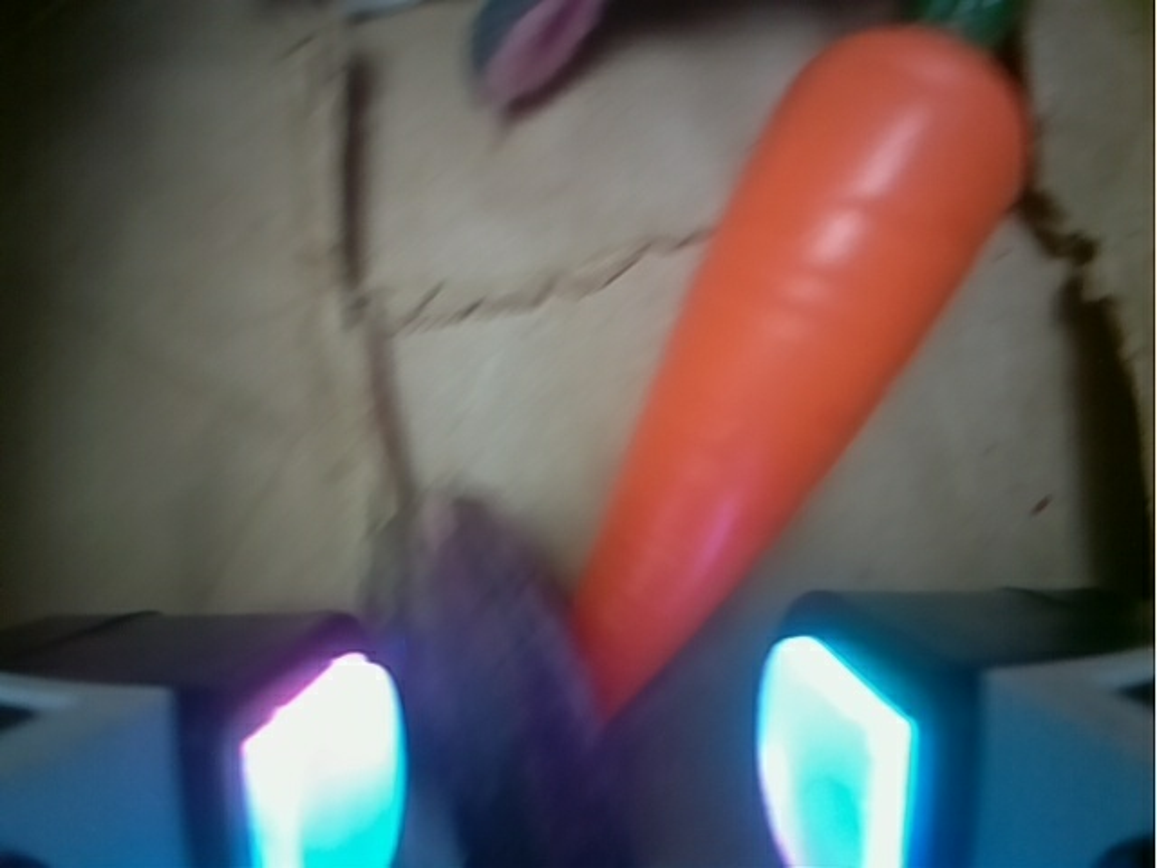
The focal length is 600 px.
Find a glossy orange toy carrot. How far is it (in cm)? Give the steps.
Pixel: (805, 342)
Endpoints: (576, 631), (969, 46)
Size in the image = √((969 − 576)² + (631 − 46)²) = 705 px
Actual size ≈ 8.0 cm
Distance from the camera = focal length × actual size ÷ size in the image = 600 × 8.0 ÷ 705 = 6.8 cm
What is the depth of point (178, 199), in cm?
8.2
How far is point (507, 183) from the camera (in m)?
0.09
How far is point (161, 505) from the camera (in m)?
0.08
